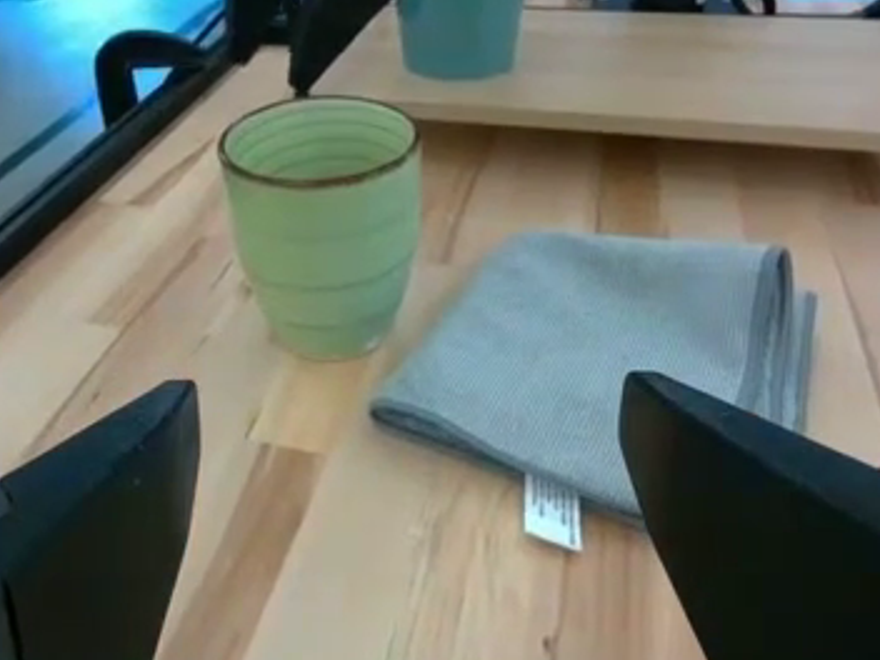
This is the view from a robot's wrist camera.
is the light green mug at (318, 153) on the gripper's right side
no
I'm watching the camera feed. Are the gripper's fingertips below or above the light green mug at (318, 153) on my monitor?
In the image, the gripper's fingertips are below the light green mug at (318, 153).
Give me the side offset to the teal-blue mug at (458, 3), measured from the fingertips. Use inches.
2.7 in right, roughly.
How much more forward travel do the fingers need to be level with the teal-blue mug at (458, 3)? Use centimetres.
Something like 43.7 cm.
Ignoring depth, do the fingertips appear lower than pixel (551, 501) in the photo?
No.
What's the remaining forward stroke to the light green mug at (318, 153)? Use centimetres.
I'd say 28.6 cm.
